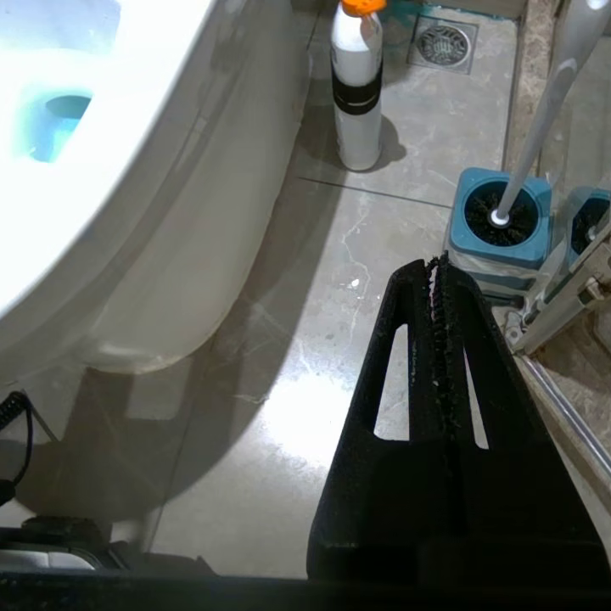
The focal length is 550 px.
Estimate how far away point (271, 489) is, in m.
0.658
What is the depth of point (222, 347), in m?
0.704
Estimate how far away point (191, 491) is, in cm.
65.5
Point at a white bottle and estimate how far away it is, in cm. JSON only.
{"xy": [356, 24], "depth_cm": 55.8}
